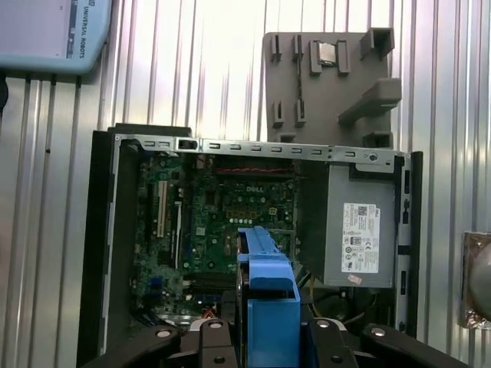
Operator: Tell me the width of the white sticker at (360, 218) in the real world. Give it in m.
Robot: Best guess: 0.041 meters.
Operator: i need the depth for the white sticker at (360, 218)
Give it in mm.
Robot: 344 millimeters.
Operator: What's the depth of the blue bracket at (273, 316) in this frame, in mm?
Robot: About 122 millimeters from the camera.
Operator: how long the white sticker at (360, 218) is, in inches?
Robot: 3.1 inches or so.
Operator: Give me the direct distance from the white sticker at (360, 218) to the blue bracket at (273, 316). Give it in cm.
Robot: Around 25.3 centimeters, point to point.
